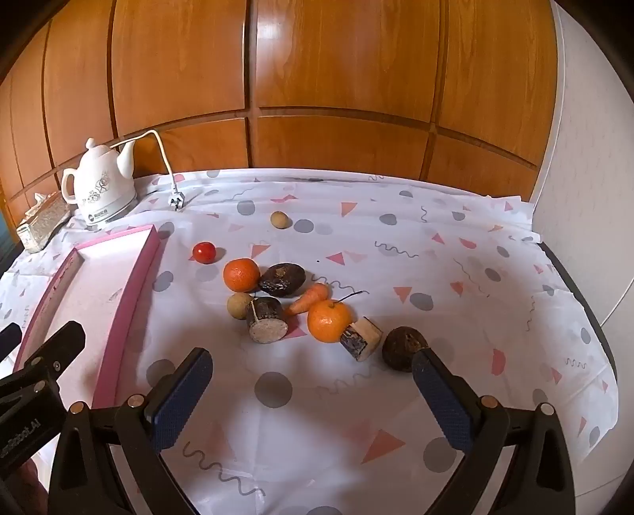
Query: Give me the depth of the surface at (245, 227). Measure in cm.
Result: 34.9cm
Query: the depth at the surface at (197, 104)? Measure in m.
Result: 0.375m
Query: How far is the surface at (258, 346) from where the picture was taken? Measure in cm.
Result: 20.7cm
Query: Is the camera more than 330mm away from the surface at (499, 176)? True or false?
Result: True
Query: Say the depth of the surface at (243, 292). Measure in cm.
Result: 23.3cm
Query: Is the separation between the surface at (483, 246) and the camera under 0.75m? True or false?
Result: True
